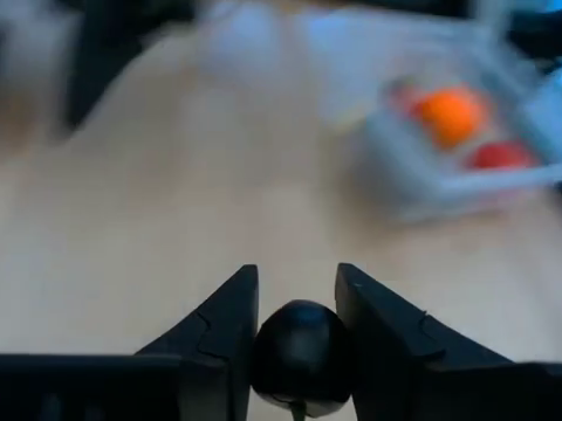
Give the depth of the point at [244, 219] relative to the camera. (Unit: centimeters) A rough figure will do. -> 23 cm.
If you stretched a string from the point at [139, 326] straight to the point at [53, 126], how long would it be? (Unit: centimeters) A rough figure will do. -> 14 cm.
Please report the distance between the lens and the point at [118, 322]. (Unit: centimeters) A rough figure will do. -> 17 cm.
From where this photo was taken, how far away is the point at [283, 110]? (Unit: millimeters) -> 302 mm.
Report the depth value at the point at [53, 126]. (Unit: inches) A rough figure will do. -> 9 in.
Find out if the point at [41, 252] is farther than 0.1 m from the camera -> Yep.
